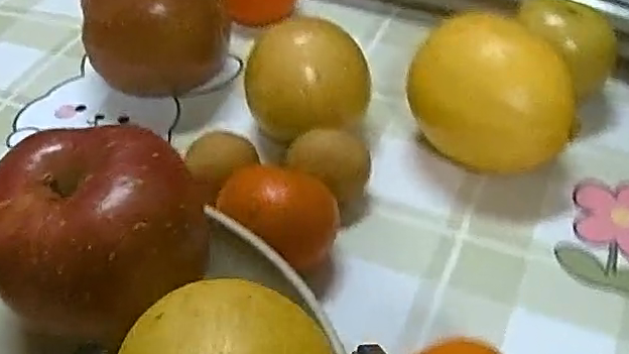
If someone pokes the right side of the apple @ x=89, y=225 from the camera's perspective, does it slide farther or closer with respect to the orange @ x=284, y=206?
=> farther
Would a hand coming straight in from the left edge of the frame pass the orange @ x=284, y=206's horizontal position before reaching the apple's?
=> no
